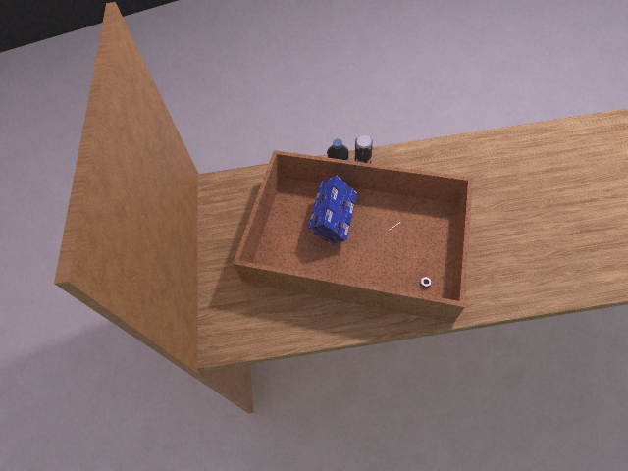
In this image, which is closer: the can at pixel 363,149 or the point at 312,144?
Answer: can at pixel 363,149
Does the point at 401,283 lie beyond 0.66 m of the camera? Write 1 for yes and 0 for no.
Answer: 1
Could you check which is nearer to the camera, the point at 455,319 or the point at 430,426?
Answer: point at 455,319
